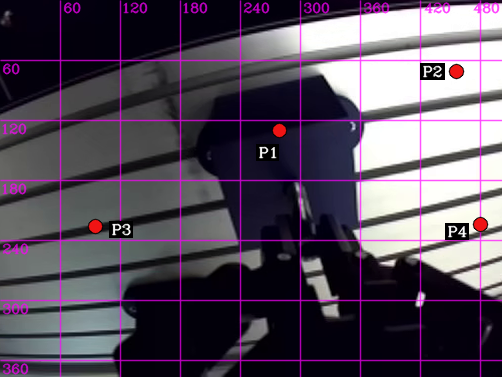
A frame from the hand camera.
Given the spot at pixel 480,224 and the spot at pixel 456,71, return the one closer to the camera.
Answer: the spot at pixel 456,71
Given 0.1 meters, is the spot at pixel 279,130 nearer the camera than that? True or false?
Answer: false
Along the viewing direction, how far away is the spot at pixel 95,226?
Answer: 0.319 meters
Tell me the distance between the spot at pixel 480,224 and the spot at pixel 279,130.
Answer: 0.261 meters
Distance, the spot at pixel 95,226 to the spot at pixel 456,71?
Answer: 0.320 meters
